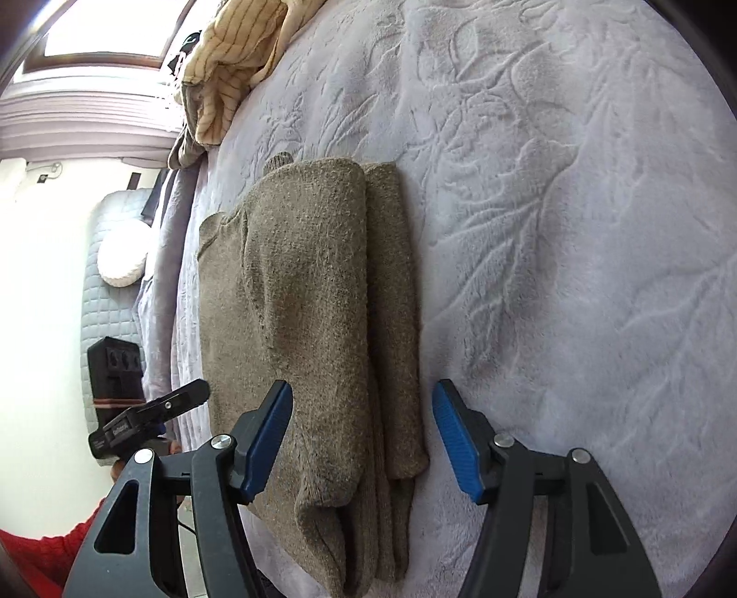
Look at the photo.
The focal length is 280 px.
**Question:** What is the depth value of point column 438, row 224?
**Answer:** 11.0 cm.

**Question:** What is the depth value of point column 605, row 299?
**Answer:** 6.0 cm.

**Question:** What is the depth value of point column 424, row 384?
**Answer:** 12.0 cm.

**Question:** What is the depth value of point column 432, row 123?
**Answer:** 10.6 cm.

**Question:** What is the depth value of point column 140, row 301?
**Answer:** 113.2 cm.

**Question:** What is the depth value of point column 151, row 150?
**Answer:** 149.5 cm.

